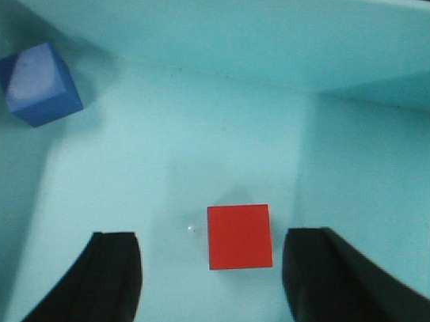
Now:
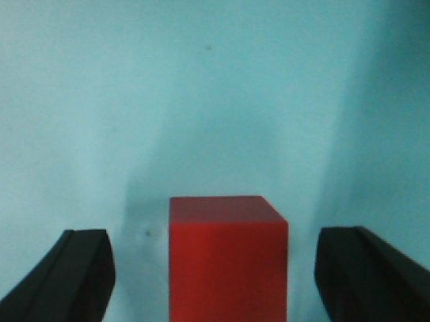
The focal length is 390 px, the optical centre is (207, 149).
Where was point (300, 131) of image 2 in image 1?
[277, 170]
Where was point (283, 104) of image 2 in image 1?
[266, 156]
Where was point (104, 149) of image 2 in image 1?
[170, 183]
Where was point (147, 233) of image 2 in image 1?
[194, 231]
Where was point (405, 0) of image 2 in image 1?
[326, 100]
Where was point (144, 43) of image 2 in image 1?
[190, 128]
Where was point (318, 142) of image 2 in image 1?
[288, 176]
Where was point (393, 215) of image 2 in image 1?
[339, 218]
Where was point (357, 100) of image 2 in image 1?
[307, 152]
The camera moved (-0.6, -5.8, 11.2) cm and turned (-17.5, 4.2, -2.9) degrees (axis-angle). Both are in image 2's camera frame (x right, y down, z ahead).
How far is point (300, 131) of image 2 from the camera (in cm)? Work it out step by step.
In image 1: (277, 170)
Lens distortion: small
With the camera's turn undone = (277, 170) rotated by (17.5, -4.2, 2.9) degrees = (251, 52)
Disparity in y = 52 - 131 = -79 px
Pixels from centre = 52 - 149 = -97 px
Depth = (focal length * move down - pixels from centre * move ahead) / disparity = (390 * (-5.8) - (-97) * 11.2) / (-79) = (-2262 - (-1086.4)) / (-79) = -1175.6 / (-79) = 14.9 cm
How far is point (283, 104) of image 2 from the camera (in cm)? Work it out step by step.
In image 1: (266, 156)
Lens distortion: small
With the camera's turn undone = (266, 156) rotated by (17.5, -4.2, 2.9) degrees = (241, 37)
Disparity in y = 37 - 104 = -67 px
Pixels from centre = 37 - 149 = -112 px
Depth = (focal length * move down - pixels from centre * move ahead) / disparity = (390 * (-5.8) - (-112) * 11.2) / (-67) = (-2262 - (-1254.4)) / (-67) = -1007.6 / (-67) = 15.0 cm
